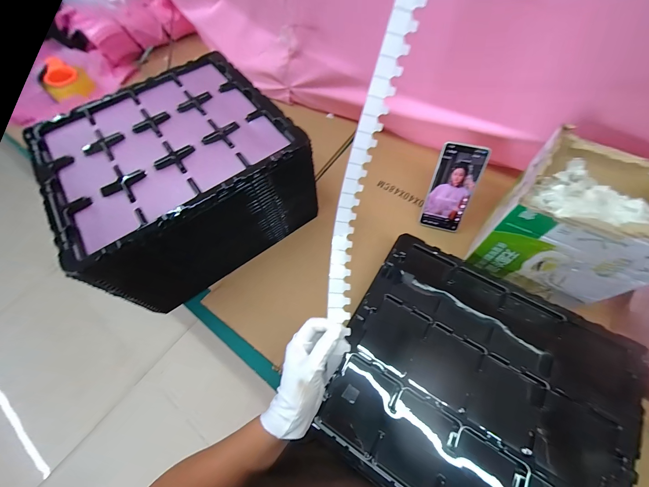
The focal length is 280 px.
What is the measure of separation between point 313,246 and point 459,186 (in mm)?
312

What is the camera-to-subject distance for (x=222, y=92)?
19.70 inches

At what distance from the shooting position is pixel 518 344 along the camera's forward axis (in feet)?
1.30

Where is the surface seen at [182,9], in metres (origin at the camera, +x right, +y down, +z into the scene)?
(-0.407, -0.671, 0.790)

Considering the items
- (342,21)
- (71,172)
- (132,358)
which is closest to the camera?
(71,172)

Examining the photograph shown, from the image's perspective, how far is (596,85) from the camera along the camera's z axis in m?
0.45

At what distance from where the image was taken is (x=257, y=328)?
568mm

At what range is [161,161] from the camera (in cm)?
41.8

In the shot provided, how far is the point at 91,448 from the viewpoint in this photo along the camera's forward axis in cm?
104.3

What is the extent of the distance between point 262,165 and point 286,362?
0.898 feet

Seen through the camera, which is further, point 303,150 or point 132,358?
point 132,358

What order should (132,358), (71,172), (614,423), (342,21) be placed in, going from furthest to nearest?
1. (132,358)
2. (342,21)
3. (71,172)
4. (614,423)

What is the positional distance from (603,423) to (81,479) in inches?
61.77

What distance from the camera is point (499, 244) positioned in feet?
1.39

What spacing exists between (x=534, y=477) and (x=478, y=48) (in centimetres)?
63.3

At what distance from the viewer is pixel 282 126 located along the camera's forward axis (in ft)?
1.46

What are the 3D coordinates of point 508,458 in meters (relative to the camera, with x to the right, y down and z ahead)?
(0.227, 0.265, 0.339)

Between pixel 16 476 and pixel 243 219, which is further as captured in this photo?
pixel 16 476

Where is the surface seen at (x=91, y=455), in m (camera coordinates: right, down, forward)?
(-0.878, 0.799, 1.037)

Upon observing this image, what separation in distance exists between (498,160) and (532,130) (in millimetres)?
73

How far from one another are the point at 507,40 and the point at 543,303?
16.97 inches

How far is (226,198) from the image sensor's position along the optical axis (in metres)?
0.41

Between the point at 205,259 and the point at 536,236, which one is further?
the point at 205,259
